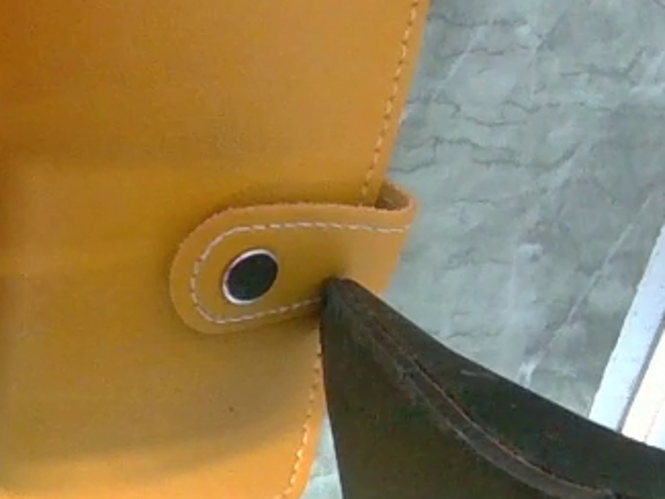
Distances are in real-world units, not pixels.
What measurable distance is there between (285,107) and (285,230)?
18 mm

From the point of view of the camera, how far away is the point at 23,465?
13.8cm

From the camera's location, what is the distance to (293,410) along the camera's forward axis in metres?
0.15

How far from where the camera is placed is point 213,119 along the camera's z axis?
0.13m

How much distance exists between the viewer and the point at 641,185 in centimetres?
17.4

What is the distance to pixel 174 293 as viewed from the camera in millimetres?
132

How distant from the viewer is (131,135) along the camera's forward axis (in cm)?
12.2

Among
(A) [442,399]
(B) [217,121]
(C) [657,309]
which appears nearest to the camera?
(A) [442,399]

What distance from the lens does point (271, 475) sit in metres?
0.16

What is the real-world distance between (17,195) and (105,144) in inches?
0.58

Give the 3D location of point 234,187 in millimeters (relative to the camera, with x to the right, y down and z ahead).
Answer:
(-15, -9, 131)

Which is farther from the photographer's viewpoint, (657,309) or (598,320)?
(657,309)

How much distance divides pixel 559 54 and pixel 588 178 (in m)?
0.02

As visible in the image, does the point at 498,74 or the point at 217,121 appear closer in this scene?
the point at 217,121

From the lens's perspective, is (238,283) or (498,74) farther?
(498,74)

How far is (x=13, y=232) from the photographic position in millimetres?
123

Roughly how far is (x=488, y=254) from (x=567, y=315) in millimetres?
22

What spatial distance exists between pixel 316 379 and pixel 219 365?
0.70 inches

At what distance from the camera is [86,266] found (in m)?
0.13

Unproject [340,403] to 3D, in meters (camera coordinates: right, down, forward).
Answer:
(0.000, 0.023, 0.136)

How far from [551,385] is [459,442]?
0.336 ft

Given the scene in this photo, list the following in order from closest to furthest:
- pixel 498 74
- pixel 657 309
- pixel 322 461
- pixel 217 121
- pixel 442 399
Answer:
1. pixel 442 399
2. pixel 217 121
3. pixel 498 74
4. pixel 322 461
5. pixel 657 309

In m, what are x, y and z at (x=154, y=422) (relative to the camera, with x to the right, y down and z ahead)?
(-0.029, 0.028, 0.143)
